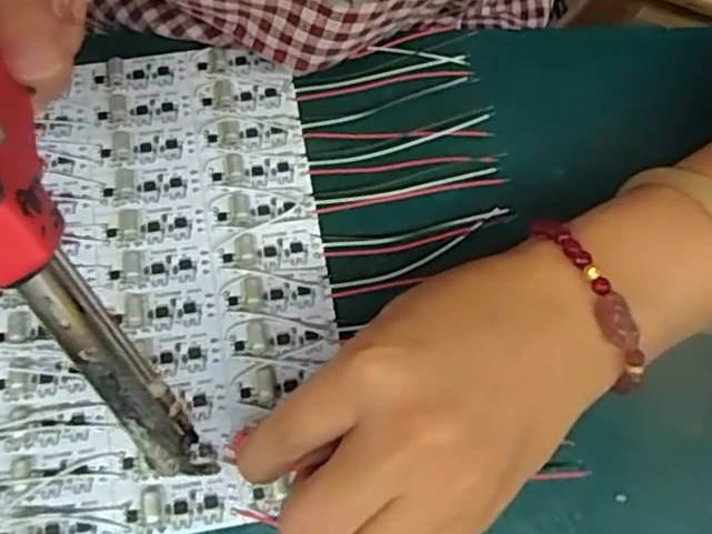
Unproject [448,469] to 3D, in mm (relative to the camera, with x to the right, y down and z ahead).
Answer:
(25, 56, 218)

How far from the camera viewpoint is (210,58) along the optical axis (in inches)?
12.31

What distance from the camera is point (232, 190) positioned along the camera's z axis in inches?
11.92

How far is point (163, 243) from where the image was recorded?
0.30 meters

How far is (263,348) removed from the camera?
29.0cm

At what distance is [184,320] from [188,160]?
69 millimetres

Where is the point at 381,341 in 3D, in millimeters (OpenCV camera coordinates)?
(7, 21, 223)

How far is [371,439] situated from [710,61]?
26.0 cm

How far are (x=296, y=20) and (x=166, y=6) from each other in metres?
0.08

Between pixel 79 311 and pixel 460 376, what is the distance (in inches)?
4.53

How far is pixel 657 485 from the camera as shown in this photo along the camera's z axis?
0.980 ft

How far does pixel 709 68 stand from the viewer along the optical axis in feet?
1.15

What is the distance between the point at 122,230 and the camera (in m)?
0.29

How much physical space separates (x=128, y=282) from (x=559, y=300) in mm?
165

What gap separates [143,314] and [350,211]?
3.78 inches

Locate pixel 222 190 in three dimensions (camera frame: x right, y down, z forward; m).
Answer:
(-0.058, -0.034, 0.303)

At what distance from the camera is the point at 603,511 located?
0.972 ft

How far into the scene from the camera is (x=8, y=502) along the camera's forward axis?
0.876 feet
